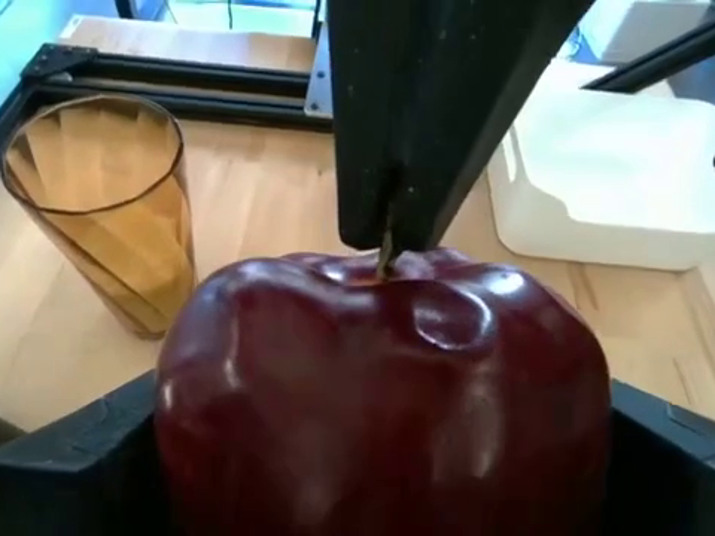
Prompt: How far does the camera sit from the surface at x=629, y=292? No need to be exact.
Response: ~42 cm

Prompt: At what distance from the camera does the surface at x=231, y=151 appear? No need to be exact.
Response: ~47 cm

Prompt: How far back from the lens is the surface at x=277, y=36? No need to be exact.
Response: ~58 cm

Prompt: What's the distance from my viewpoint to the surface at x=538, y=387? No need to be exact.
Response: ~6 cm

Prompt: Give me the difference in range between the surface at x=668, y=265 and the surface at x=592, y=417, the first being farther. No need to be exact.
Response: ~37 cm

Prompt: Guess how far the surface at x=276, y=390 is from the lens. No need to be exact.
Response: ~6 cm

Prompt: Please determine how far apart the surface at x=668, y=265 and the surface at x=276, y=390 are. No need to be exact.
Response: ~47 cm

